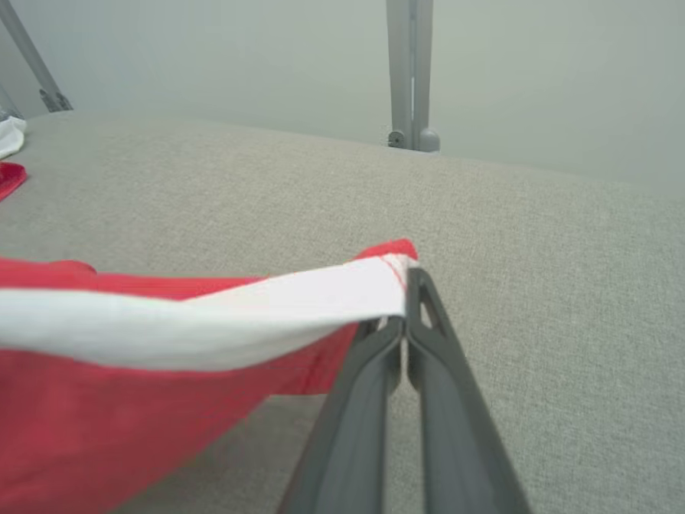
Is the grey upright post at [408, 61] nearer to the point the photo was taken from than point [458, 168]?

No.

Estimate the real-world distance between the grey upright post at [408, 61] and point [189, 192]. (in centimeters) Just the number.

42.8

In terms of depth, which comes first from the camera: point [32, 30] or point [318, 225]?

point [318, 225]

